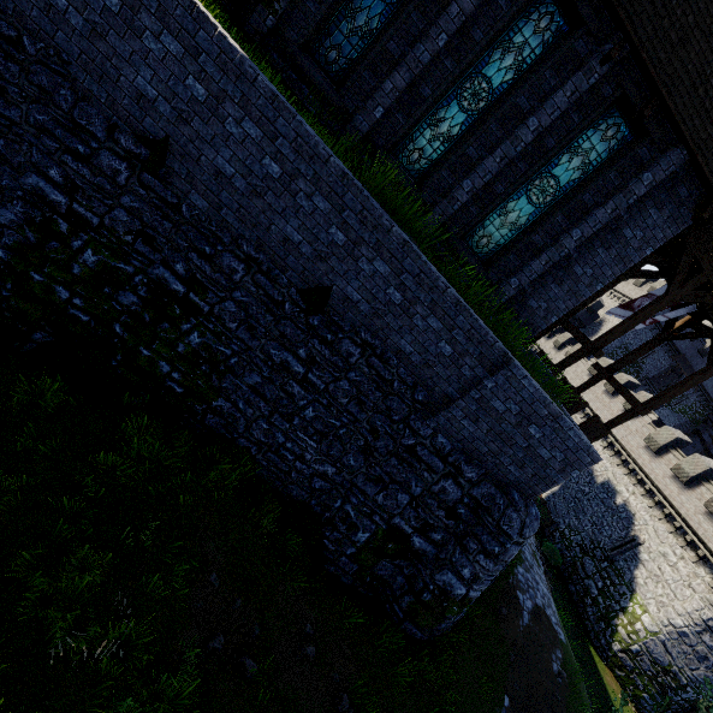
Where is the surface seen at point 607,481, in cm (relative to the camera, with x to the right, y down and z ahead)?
(1903, 954, 2907)

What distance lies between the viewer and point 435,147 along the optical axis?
10.1 metres

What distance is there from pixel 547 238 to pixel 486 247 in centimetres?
162

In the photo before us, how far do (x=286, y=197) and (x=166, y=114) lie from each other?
2.17 m

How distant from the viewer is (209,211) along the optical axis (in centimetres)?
673

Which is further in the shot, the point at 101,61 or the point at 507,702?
the point at 507,702

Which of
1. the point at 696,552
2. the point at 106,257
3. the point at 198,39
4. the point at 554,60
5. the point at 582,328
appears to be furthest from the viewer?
the point at 582,328

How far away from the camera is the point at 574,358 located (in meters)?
14.7

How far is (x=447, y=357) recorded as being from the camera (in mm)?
7747

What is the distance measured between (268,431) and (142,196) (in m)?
4.88

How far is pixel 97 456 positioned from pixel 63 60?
632 cm

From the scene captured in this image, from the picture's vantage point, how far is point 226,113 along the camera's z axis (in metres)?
6.06

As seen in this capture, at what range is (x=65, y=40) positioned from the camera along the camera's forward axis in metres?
5.75

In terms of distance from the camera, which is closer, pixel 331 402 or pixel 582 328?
pixel 331 402

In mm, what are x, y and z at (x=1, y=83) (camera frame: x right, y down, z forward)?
(-5388, -4131, 5894)

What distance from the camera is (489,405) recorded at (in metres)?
8.08

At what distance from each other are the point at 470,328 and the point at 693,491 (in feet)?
88.4

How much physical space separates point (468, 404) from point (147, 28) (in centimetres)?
826

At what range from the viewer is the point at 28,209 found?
6.46 m

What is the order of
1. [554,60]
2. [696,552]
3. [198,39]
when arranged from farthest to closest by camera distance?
[696,552]
[554,60]
[198,39]

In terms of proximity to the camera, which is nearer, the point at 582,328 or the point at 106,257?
the point at 106,257

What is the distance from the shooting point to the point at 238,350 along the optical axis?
7.55 m

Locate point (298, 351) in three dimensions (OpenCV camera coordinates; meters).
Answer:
(-1.15, -0.08, 7.63)
